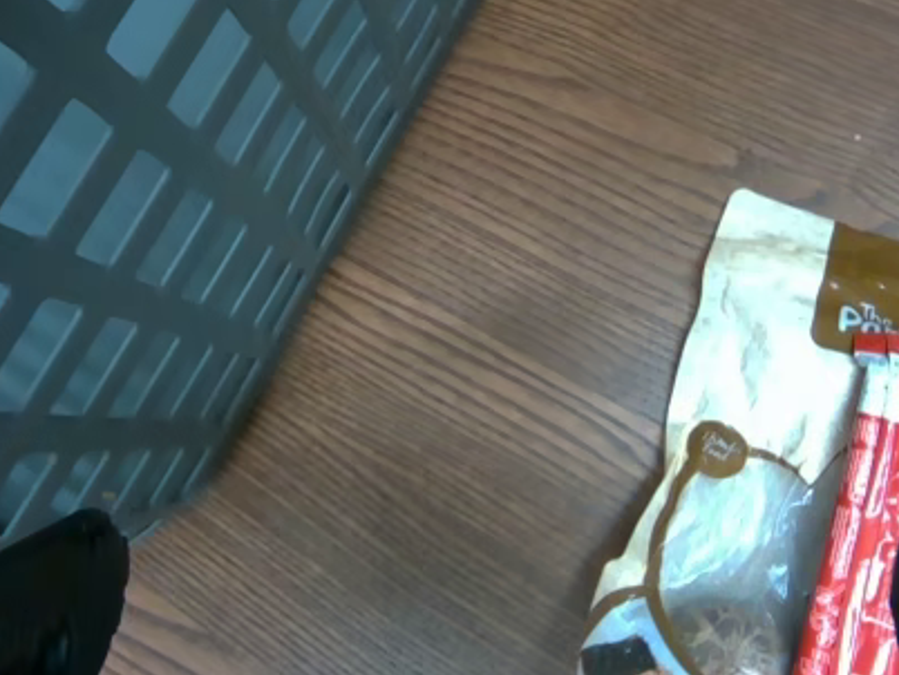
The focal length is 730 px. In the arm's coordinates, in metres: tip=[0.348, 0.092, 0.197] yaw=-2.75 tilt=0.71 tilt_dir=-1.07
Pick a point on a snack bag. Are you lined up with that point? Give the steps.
Snack bag: at (815, 282)
Where the gripper would land if it went straight down: (542, 509)
Gap right in the image ≈ 0.111 m
Gap up in the image ≈ 0.090 m
Image right, in the arm's axes = (cos(yaw), sin(yaw)) = (cos(-2.75), sin(-2.75)) = (-0.924, -0.382)
Image up, in the arm's axes = (-sin(yaw), cos(yaw)) = (0.382, -0.924)
Move = gap right * image right + gap up * image up = 0.111 * (-0.924, -0.382) + 0.090 * (0.382, -0.924) = (-0.068, -0.126) m
Goal = tip + move = (0.348, 0.092) + (-0.068, -0.126) = (0.280, -0.034) m
Distance to move = sqrt((-0.068)^2 + (-0.126)^2) = 0.143 m
Lined up (within 0.02 m)? 0.143 >= 0.02, so no
